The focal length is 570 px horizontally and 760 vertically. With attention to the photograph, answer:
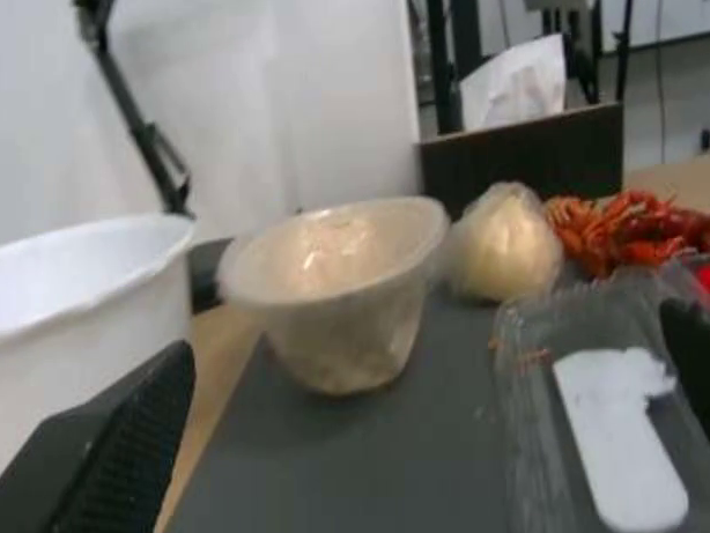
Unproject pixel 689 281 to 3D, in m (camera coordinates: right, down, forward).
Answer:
(0.193, 0.007, 0.315)

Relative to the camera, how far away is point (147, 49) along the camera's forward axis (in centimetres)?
74.2

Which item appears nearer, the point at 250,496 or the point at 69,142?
the point at 250,496

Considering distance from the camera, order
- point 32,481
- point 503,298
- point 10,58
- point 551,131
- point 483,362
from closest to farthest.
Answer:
point 32,481, point 483,362, point 503,298, point 551,131, point 10,58

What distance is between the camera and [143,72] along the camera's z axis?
29.47 inches

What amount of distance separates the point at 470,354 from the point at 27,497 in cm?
31.5

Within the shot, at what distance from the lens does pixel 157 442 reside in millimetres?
103

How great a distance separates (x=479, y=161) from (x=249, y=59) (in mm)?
314

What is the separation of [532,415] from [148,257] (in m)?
0.281

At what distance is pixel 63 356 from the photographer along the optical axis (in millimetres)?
269

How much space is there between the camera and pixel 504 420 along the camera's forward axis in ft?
0.939

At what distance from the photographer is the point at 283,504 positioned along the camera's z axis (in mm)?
277

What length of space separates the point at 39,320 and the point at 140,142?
1.327ft

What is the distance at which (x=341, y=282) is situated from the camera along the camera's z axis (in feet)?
1.439

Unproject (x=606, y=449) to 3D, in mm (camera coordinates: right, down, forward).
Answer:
(114, 62, 247)

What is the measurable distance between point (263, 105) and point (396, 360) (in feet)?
1.537

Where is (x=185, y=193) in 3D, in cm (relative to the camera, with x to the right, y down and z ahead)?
(-18.2, -5.8, 61.8)

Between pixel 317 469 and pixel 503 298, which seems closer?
pixel 317 469

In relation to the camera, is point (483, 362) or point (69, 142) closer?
point (483, 362)

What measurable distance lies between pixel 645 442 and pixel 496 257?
18.0 centimetres

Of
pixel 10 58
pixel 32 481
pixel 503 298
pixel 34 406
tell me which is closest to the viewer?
pixel 32 481

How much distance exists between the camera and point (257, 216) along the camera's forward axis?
2.534ft

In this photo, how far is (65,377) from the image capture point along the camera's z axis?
27.3 centimetres
